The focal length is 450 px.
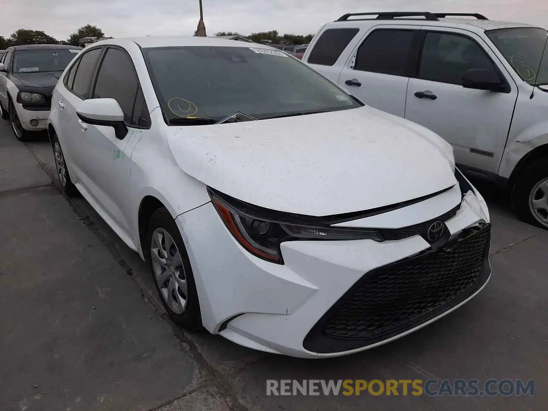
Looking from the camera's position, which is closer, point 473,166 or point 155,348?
point 155,348

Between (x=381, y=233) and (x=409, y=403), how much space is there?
2.78 feet

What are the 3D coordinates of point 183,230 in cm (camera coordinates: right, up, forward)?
(-45, -12, 223)

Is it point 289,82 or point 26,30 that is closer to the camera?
point 289,82

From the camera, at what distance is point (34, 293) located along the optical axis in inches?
120

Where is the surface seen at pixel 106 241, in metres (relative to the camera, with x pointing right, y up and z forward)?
(-1.43, -0.30, 3.83)

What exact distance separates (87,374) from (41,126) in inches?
246

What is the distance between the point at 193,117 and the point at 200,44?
0.94 m

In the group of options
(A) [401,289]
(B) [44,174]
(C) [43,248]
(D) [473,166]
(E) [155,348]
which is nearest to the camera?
(A) [401,289]

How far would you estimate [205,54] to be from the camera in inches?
126

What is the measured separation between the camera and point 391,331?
2.11 m

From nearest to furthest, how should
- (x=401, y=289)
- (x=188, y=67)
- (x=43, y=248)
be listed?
(x=401, y=289) → (x=188, y=67) → (x=43, y=248)

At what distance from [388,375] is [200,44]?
258 cm

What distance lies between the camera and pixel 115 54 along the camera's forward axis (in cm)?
341

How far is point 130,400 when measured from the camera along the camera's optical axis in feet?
7.06

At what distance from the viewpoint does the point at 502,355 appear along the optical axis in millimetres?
2455

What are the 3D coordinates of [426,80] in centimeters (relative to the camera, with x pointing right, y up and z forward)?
(160, 131, 471)

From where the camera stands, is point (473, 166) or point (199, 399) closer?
point (199, 399)

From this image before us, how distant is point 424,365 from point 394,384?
0.76ft

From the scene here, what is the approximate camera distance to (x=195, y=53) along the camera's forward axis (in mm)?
3174

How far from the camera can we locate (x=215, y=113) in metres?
2.78

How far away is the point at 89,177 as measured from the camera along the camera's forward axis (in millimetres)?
3727

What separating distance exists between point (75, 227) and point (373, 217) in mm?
3087
